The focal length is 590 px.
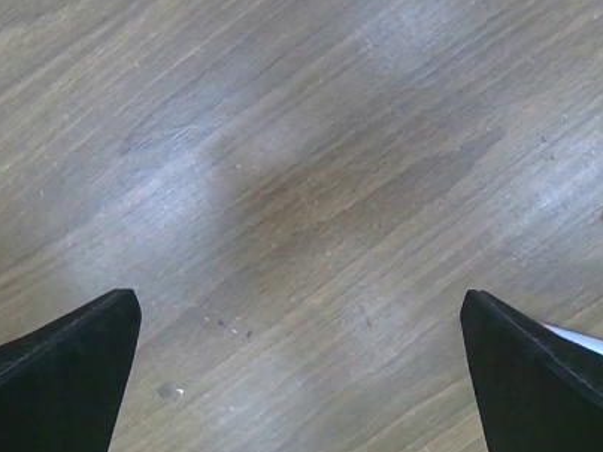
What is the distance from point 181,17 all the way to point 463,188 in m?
0.130

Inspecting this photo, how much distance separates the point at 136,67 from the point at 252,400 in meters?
0.145

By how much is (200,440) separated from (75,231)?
0.105m

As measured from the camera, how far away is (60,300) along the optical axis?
0.807 ft

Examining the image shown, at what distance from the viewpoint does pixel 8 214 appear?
0.240 metres

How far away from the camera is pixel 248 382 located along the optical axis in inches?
9.90

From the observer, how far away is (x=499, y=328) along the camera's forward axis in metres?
0.118

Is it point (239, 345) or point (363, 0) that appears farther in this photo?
point (239, 345)

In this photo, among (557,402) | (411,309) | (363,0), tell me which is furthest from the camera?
(411,309)

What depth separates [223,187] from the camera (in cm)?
23.7

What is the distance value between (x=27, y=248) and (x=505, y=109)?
0.201 metres

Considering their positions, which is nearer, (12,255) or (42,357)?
(42,357)

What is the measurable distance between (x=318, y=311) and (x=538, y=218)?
0.099 meters

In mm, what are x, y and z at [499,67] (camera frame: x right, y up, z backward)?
(78, 62, -227)

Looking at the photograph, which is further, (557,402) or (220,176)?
(220,176)

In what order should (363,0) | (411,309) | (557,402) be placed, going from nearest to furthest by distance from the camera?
(557,402) → (363,0) → (411,309)

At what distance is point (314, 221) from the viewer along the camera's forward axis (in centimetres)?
23.9

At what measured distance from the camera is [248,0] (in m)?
0.224

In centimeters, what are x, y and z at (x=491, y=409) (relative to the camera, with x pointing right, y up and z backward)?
(4.1, -4.0, -12.4)

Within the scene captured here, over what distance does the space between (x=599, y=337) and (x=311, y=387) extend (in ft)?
0.415

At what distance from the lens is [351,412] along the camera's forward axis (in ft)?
0.832

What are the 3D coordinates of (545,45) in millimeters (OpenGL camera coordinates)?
(96, 71, -226)

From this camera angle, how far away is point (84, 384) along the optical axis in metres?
0.119
